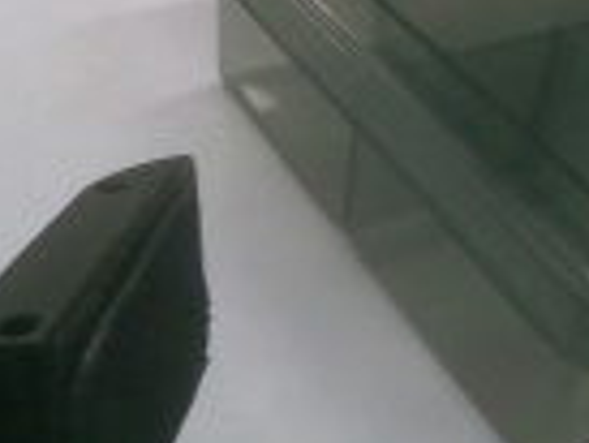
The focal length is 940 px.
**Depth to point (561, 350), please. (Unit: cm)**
13.0

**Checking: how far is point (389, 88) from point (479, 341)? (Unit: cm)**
4.5

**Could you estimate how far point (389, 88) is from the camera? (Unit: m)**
0.155

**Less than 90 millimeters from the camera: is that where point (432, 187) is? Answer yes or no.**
no

